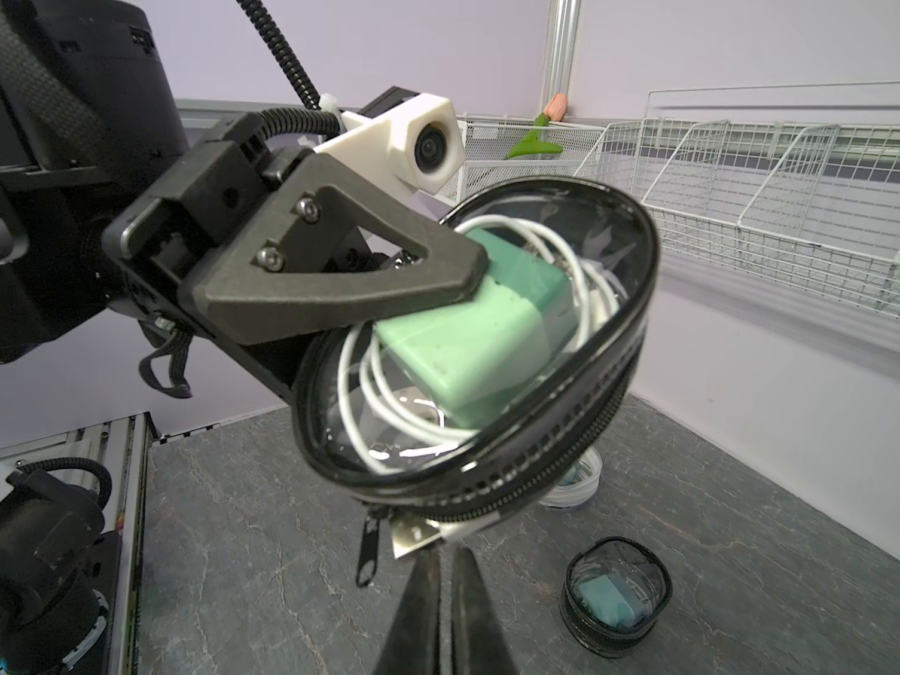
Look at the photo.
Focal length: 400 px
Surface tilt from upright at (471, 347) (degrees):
61°
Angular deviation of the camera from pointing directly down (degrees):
63°
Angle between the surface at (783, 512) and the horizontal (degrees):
0°
